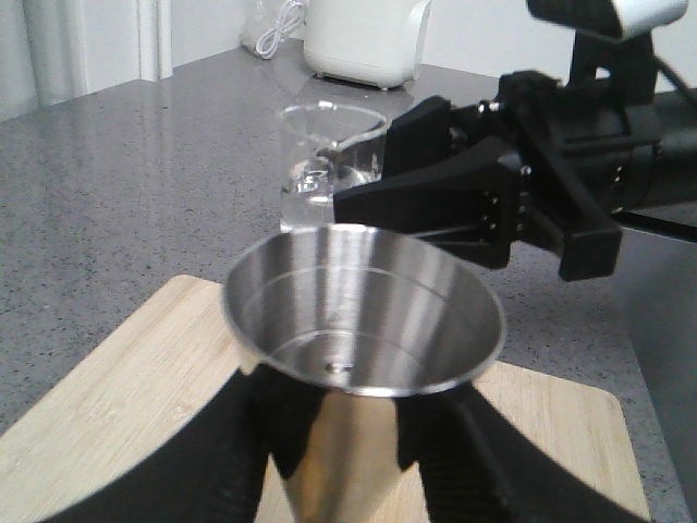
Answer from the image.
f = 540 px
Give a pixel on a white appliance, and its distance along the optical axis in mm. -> (364, 38), 928 millimeters
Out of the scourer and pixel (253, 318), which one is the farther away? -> I can't see the scourer here.
